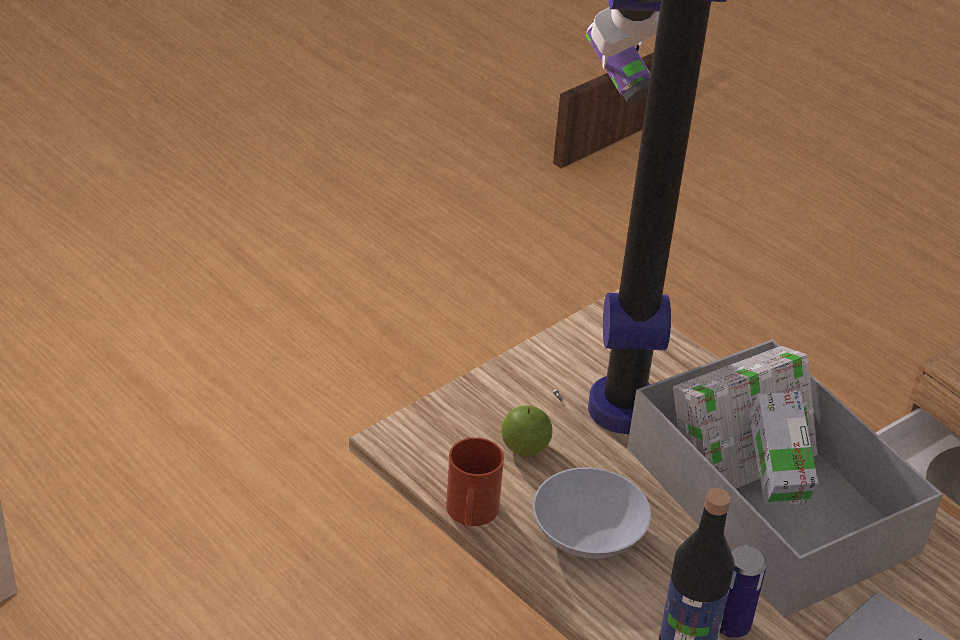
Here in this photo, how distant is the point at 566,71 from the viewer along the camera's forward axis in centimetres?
504.2

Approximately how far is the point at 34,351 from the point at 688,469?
2.076 meters

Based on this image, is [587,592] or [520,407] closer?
[587,592]

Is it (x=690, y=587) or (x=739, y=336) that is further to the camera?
(x=739, y=336)

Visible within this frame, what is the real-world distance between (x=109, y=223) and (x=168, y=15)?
114.6cm

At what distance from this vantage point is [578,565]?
226.6 centimetres

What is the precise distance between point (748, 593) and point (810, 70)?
3309 millimetres

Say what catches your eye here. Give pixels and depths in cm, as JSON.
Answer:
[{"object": "mug", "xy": [474, 481], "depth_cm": 225.6}, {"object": "box", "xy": [783, 448], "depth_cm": 224.2}]

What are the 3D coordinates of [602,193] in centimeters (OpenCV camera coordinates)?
(34.6, -35.8, 452.8)

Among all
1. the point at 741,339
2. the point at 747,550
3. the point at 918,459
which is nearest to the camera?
the point at 747,550

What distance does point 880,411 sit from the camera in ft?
12.713

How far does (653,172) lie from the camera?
220.0 cm

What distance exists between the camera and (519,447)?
2.395m

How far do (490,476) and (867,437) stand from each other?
0.564m

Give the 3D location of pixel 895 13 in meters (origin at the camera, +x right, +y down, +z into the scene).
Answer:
(1.419, -1.047, 5.471)

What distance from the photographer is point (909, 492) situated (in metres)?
2.304

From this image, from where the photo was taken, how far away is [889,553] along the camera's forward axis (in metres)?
2.268

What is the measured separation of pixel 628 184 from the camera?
179.94 inches
